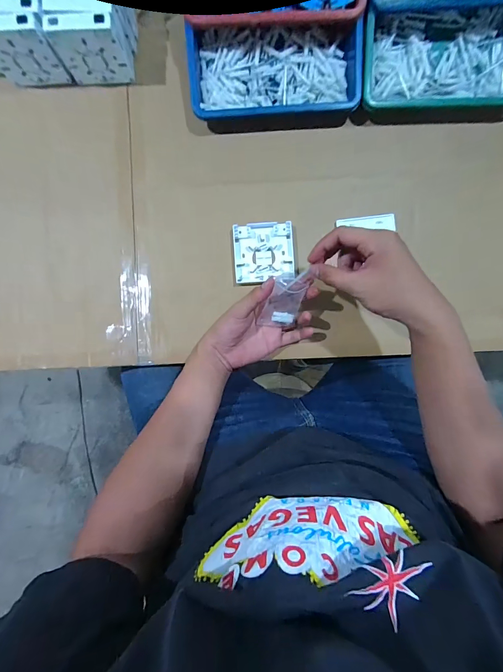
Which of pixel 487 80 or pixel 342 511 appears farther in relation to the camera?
pixel 487 80

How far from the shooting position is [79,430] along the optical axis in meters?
1.20

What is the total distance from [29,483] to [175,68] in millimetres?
1427

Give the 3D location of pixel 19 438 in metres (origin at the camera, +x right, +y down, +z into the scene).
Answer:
(-0.876, 0.387, 1.190)

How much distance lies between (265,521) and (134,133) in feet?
1.78

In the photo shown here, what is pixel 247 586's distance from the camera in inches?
8.40

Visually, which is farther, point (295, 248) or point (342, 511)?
point (295, 248)

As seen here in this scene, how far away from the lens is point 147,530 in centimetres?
33.1

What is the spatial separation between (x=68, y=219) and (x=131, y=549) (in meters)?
0.46

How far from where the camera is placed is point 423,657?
0.610 ft

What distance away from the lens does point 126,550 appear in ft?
1.02

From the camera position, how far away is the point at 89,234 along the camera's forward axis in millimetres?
500

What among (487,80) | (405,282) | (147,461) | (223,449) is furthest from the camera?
(487,80)

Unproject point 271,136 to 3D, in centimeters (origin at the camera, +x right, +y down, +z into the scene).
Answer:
(3.1, -31.0, 49.0)

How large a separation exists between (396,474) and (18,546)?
4.971ft

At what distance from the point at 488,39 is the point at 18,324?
78.2 centimetres

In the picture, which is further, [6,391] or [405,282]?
[6,391]

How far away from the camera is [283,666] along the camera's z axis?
0.18m

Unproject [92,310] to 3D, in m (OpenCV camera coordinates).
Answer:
(-0.248, -0.039, 0.492)

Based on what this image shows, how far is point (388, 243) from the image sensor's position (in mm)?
312

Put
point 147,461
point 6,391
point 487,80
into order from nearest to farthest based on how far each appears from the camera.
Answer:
point 147,461, point 487,80, point 6,391

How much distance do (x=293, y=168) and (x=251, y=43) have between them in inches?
6.69

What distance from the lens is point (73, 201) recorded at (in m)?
0.49
